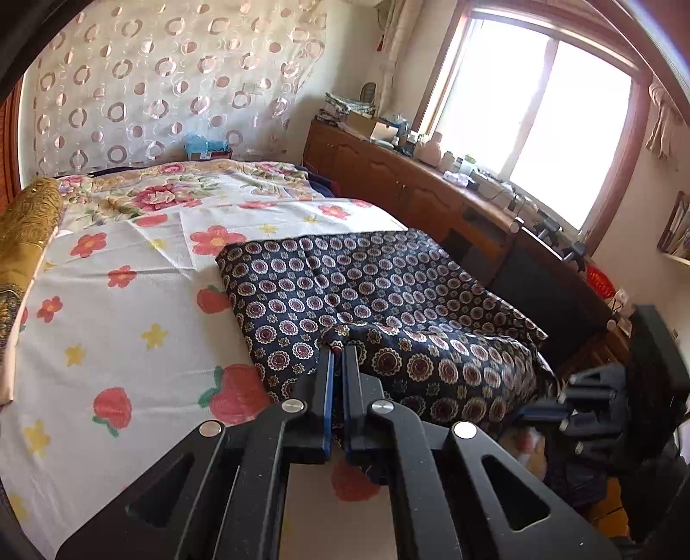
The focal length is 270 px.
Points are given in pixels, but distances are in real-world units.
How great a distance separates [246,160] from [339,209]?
187.5 cm

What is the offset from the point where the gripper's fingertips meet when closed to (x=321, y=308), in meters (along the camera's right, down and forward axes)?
(-0.014, -0.018, 0.110)

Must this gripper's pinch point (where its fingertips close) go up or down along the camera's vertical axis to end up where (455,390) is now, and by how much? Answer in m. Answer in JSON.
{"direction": "down", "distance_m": 0.027}

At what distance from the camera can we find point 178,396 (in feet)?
0.505

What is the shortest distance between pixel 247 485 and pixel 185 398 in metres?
0.144

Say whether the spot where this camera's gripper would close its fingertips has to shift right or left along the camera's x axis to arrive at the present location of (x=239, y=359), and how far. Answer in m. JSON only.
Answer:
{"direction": "left", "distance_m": 0.077}

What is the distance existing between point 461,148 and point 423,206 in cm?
72.3

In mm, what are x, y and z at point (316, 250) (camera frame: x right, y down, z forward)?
(-24, -45, 298)

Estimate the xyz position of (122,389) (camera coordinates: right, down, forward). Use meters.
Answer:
(-0.157, 0.072, 0.136)

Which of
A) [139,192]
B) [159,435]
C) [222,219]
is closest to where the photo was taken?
[159,435]

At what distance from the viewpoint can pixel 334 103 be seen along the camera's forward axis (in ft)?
5.785

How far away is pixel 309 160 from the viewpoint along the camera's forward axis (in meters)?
2.143

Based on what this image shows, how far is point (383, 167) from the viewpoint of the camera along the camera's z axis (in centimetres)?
159.0

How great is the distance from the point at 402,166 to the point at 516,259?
3.385 ft

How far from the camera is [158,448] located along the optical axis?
0.120 metres

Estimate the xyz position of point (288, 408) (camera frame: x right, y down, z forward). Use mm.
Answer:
(-15, 36, 75)

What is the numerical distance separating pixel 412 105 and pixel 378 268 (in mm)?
2087

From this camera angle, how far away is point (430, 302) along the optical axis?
297 mm

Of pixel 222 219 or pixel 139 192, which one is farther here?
pixel 139 192

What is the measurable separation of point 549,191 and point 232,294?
6.240 feet

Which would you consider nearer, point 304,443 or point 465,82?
point 304,443

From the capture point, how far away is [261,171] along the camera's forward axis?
1262 mm

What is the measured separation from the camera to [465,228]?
1288 millimetres

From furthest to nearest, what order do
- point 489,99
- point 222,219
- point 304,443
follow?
point 489,99
point 222,219
point 304,443

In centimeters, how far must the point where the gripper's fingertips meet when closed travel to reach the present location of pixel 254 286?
13.1

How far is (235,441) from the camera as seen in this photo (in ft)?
0.208

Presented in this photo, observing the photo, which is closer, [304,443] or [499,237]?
[304,443]
